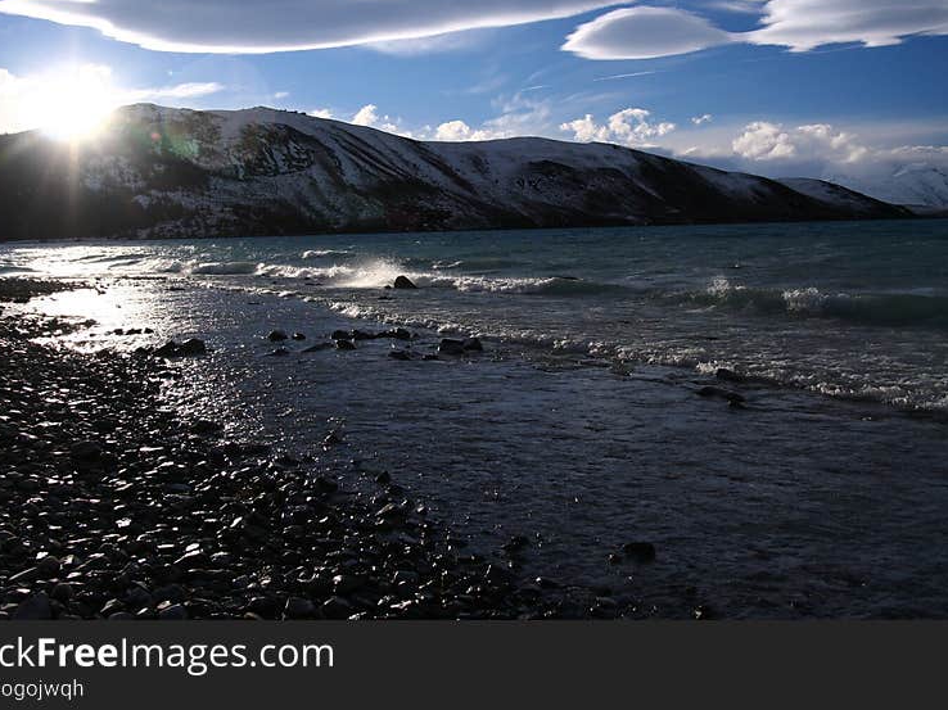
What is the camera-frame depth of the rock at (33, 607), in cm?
501.2
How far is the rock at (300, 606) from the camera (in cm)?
517.6
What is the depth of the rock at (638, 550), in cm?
628.5
